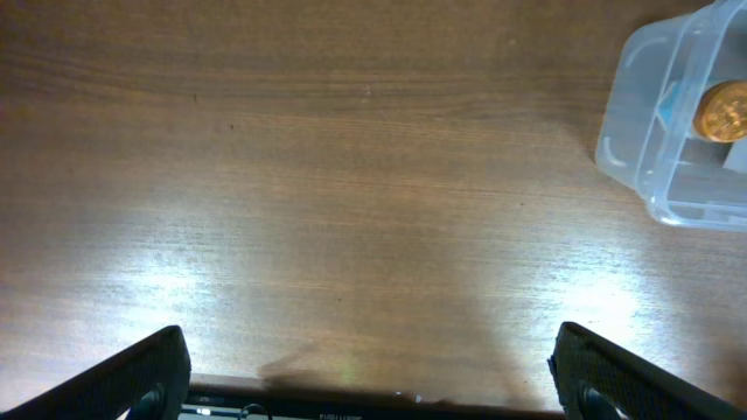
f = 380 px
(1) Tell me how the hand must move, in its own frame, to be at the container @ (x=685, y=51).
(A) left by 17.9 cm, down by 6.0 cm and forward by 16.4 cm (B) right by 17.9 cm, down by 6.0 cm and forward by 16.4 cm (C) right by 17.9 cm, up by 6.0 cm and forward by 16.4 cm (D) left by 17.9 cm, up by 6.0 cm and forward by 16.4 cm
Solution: C
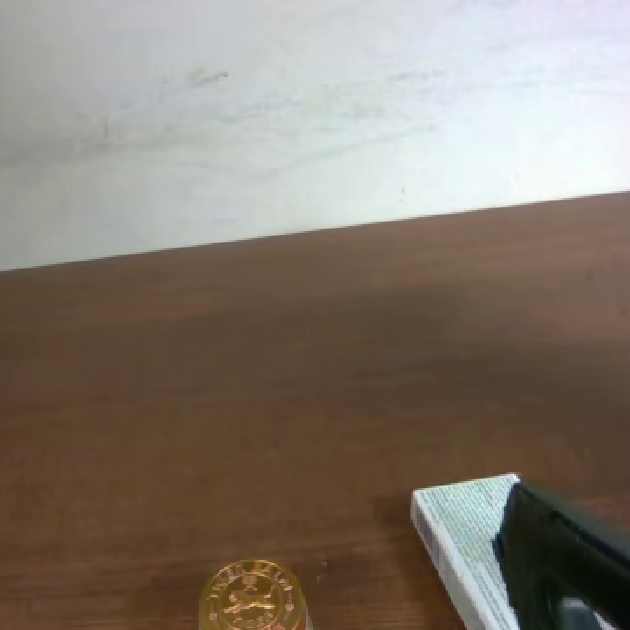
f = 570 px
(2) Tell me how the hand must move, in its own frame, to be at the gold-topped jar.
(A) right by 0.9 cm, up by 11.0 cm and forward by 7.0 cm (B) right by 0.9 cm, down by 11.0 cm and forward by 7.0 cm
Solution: B
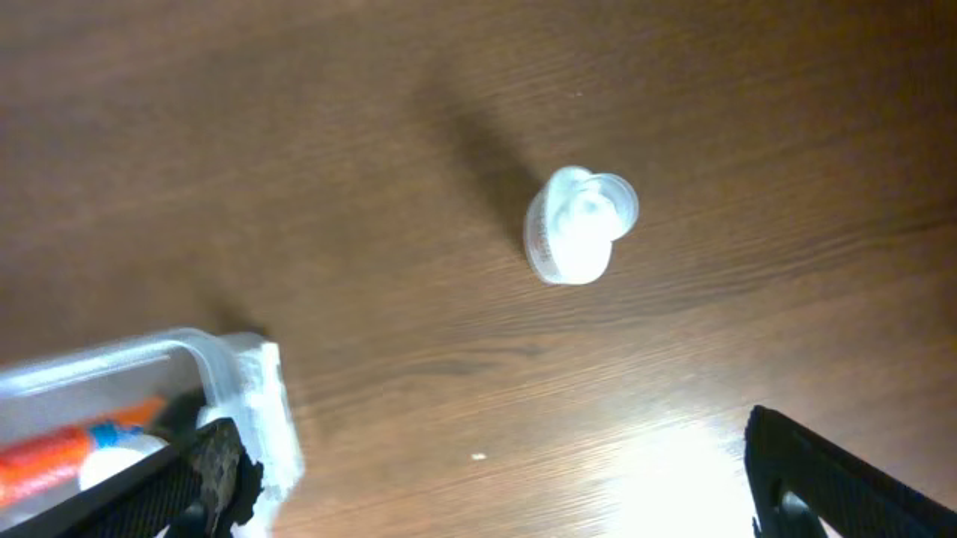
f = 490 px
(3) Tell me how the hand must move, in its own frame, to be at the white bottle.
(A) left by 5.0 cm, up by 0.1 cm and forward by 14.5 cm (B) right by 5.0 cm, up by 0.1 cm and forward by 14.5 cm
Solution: B
